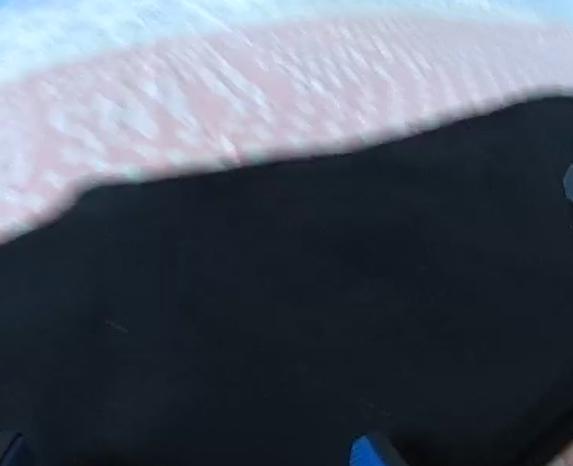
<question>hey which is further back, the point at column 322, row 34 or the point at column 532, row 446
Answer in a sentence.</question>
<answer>The more distant is the point at column 322, row 34.</answer>
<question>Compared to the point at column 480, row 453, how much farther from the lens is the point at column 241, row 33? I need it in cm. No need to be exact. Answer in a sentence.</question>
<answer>The gap is 26cm.</answer>
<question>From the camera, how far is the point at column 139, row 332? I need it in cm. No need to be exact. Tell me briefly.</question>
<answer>Somewhere near 15cm.</answer>
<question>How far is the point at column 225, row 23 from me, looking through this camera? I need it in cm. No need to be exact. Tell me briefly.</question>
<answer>About 41cm.</answer>
